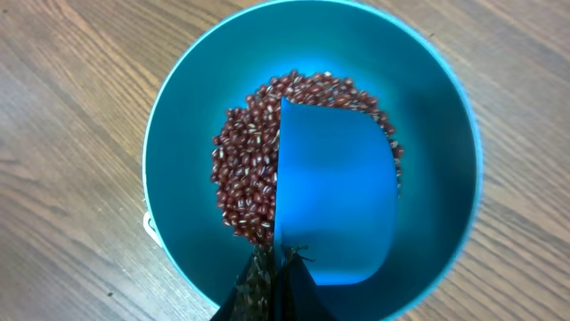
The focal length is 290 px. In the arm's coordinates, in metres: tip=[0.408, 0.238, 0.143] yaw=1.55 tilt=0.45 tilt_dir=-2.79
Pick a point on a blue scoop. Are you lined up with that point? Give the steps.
Blue scoop: at (338, 196)
Where the gripper would land: (314, 198)
Offset right in the picture ≈ 0.019 m
Offset up in the picture ≈ 0.021 m
Picture right, in the arm's axes = (cos(yaw), sin(yaw)) = (cos(1.55), sin(1.55)) = (0.021, 1.000)
Picture up, in the arm's axes = (-sin(yaw), cos(yaw)) = (-1.000, 0.021)
Move = offset right × picture right + offset up × picture up = 0.019 × (0.021, 1.000) + 0.021 × (-1.000, 0.021) = (-0.021, 0.019) m
Goal = tip + move = (0.408, 0.238) + (-0.021, 0.019) = (0.387, 0.257) m
Length of the move = √((-0.021)² + 0.019²) = 0.028 m
Lined up (within 0.02 m)? 0.028 ≥ 0.02, so no
